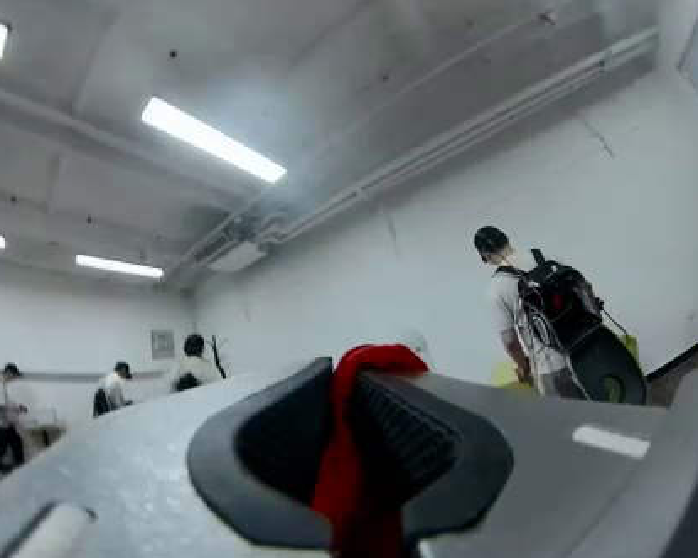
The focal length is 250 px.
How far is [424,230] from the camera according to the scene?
9.357 ft

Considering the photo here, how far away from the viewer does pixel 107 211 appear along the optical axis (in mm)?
2651

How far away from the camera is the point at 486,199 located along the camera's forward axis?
2.506 meters

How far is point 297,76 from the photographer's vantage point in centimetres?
206.7

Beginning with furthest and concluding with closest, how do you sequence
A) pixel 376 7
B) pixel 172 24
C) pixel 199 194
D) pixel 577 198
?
pixel 199 194, pixel 577 198, pixel 376 7, pixel 172 24

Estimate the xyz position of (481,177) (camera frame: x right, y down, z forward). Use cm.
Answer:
(151.1, -110.2, 253.3)

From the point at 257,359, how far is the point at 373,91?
4.302m

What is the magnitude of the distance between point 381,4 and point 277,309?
4.101m

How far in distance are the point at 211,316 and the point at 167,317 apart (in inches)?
39.46

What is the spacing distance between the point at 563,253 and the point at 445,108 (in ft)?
7.170

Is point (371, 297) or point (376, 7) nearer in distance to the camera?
point (376, 7)

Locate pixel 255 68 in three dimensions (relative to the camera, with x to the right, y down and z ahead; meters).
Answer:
(-0.905, -1.993, 1.832)

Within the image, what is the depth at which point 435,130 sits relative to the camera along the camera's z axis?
2745mm

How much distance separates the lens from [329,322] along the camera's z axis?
133.50 inches

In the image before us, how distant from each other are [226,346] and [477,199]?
4746 millimetres

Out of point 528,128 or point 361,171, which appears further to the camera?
point 361,171

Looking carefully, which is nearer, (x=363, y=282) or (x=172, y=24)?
(x=172, y=24)

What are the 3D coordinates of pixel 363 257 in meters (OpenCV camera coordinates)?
(0.184, -0.277, 3.230)

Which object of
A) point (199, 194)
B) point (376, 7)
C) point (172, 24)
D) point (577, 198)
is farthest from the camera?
point (199, 194)

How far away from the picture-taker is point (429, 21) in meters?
1.724

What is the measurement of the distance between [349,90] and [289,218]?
1.853 meters

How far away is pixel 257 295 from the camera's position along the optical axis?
4.215 metres

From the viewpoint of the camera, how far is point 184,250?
4105 millimetres
